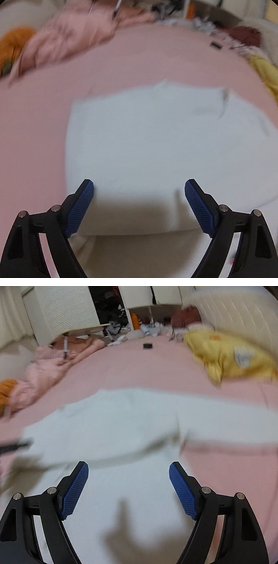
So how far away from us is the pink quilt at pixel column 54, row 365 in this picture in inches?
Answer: I'd say 26.3 in.
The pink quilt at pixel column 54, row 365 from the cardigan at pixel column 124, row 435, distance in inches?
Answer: ~30.7 in
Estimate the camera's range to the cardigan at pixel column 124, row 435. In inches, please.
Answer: About 10.2 in.
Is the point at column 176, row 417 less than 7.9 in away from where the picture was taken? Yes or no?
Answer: No.
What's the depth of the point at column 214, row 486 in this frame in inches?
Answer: Around 6.4 in.
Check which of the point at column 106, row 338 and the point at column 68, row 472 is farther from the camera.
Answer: The point at column 106, row 338 is the farther one.
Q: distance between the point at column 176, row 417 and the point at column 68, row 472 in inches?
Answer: Roughly 9.6 in.
